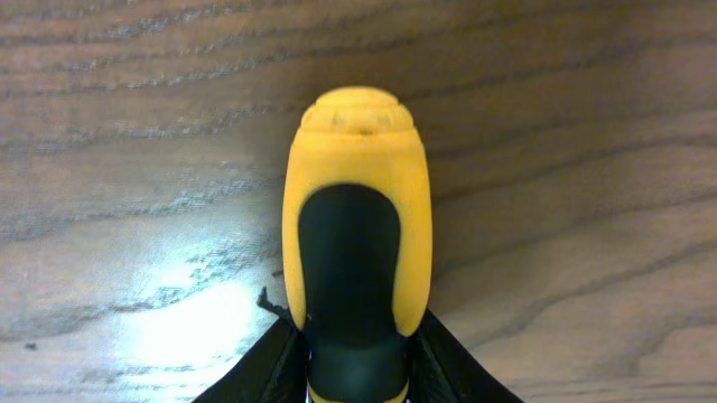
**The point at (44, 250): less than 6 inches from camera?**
Yes

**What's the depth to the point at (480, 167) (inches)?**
3.6 inches

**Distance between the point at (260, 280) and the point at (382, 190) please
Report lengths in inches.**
1.7 inches

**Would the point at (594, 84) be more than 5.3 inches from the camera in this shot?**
No

